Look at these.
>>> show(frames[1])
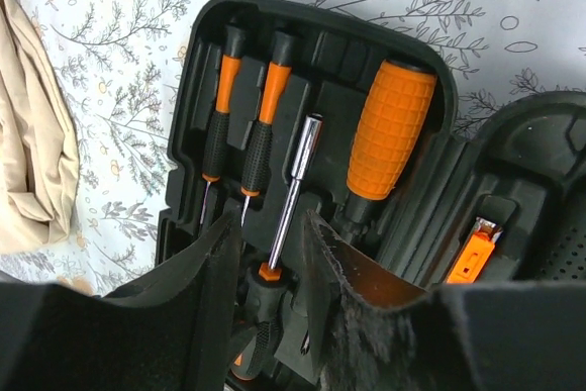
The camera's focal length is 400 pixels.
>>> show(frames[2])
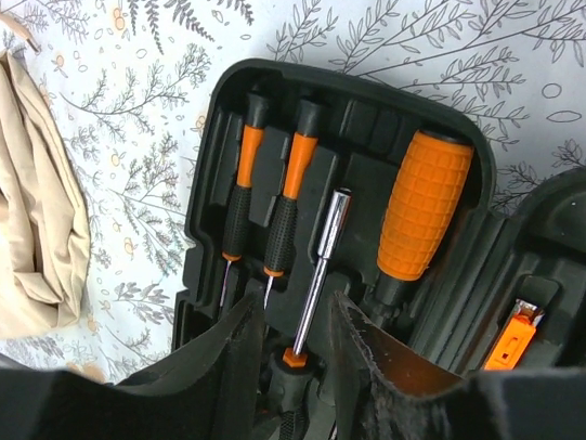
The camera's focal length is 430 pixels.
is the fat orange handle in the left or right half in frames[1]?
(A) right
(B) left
A
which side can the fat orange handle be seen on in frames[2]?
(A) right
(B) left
A
